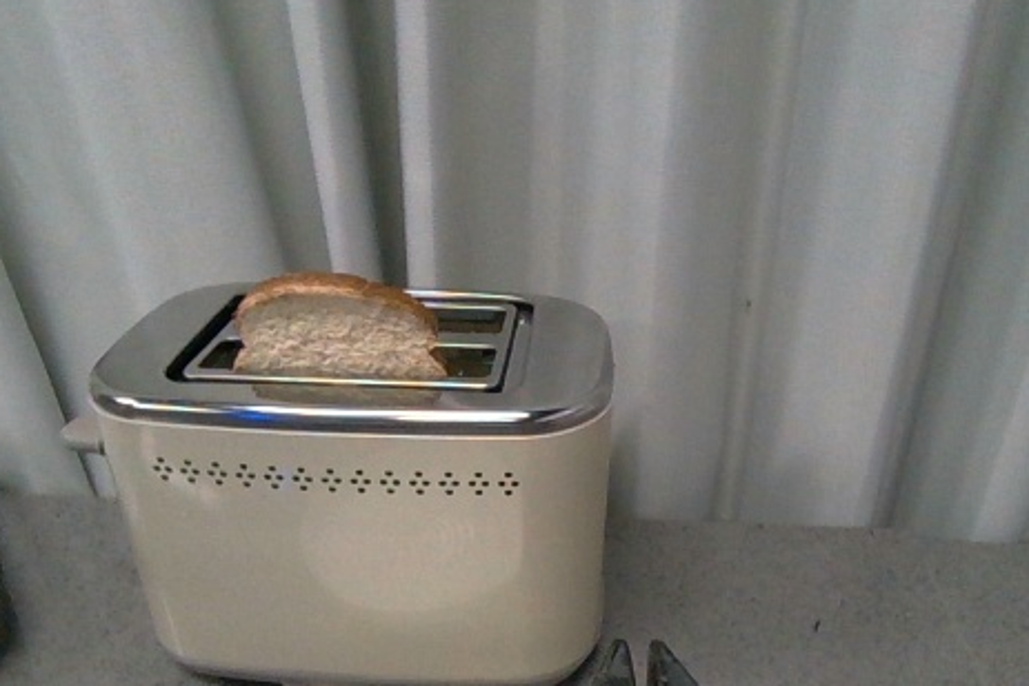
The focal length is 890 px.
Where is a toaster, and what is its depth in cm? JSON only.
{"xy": [358, 533], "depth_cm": 41.9}
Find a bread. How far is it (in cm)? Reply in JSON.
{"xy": [305, 323], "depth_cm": 40.5}
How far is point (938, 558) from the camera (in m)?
0.609
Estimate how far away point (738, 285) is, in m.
0.607
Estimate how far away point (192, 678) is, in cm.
49.9
